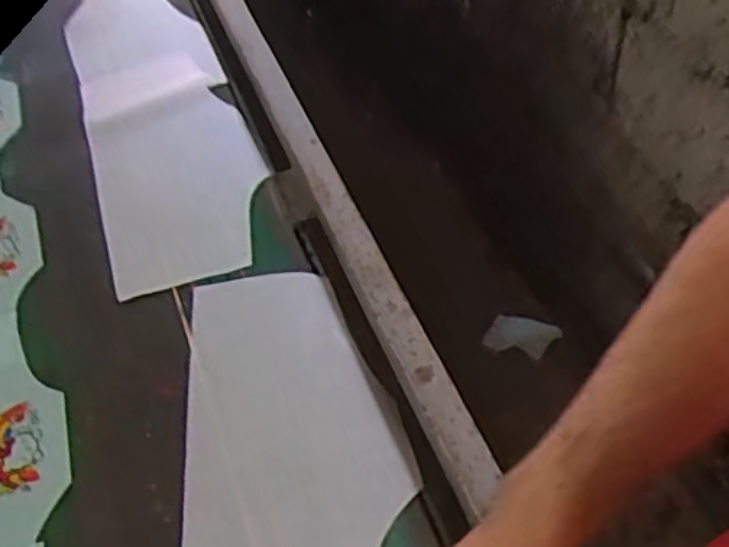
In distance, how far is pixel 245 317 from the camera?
0.70m

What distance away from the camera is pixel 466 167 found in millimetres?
1533

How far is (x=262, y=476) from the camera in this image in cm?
62.1

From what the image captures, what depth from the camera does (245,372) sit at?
66.9 cm

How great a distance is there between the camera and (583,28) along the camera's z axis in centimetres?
115.4

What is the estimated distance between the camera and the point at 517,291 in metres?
1.66

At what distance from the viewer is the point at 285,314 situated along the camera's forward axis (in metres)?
0.70

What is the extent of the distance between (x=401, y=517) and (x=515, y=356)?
1092 mm

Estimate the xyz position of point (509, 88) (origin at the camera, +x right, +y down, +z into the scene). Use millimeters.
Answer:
(253, -322, 1411)

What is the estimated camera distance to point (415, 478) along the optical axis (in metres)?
0.62

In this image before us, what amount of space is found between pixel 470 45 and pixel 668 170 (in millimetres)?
443

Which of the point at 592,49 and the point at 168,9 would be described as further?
the point at 592,49

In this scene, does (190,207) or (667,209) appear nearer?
(190,207)

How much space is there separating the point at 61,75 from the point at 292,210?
14.15 inches

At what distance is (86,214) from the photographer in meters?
0.81

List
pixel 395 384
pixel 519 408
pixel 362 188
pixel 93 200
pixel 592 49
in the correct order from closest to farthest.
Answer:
pixel 395 384 → pixel 93 200 → pixel 592 49 → pixel 362 188 → pixel 519 408

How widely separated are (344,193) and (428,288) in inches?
33.03

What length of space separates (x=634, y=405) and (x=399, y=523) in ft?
0.72

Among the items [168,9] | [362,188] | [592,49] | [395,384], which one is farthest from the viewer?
[362,188]

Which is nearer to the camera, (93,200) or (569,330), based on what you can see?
(93,200)

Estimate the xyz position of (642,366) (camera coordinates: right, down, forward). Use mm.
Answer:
(151, 51, 440)

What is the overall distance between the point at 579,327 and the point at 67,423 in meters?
1.20

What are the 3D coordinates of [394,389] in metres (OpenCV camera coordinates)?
(0.025, 0.097, 0.675)
